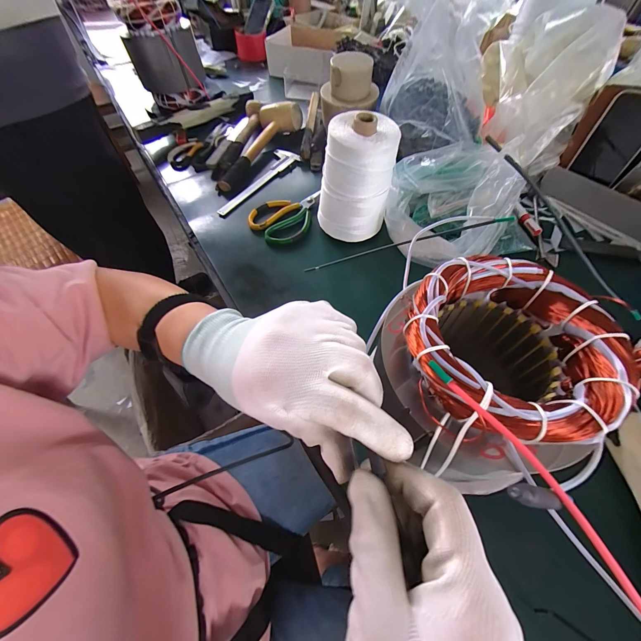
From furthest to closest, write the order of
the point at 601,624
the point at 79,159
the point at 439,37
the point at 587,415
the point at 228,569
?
the point at 79,159
the point at 439,37
the point at 228,569
the point at 601,624
the point at 587,415

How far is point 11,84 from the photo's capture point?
501 millimetres

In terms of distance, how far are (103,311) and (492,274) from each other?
34.9cm

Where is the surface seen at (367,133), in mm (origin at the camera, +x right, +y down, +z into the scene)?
(63, -249, 379)

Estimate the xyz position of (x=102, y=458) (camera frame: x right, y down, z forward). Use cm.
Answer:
(-18.6, 11.8, 24.4)

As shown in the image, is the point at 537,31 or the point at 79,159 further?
the point at 79,159

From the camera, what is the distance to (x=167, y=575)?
0.258 metres

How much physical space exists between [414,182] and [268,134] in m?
0.380

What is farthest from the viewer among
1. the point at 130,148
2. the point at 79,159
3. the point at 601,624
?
the point at 130,148

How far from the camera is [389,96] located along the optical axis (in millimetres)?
480

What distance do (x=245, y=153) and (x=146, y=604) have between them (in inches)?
26.77

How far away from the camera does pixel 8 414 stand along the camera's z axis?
20.5 centimetres

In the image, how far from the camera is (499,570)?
0.274 m

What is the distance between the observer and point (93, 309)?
0.271m

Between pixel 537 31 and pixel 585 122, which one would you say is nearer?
pixel 585 122

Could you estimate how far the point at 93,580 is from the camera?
7.48 inches

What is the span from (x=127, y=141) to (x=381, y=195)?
192.4 centimetres

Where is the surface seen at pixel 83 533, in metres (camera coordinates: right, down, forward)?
(-0.163, 0.147, 0.197)

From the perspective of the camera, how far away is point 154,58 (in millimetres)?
644

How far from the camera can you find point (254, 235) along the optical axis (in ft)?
1.668

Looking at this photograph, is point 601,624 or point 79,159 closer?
point 601,624

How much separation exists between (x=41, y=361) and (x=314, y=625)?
46.4cm

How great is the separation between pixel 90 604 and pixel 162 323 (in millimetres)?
193
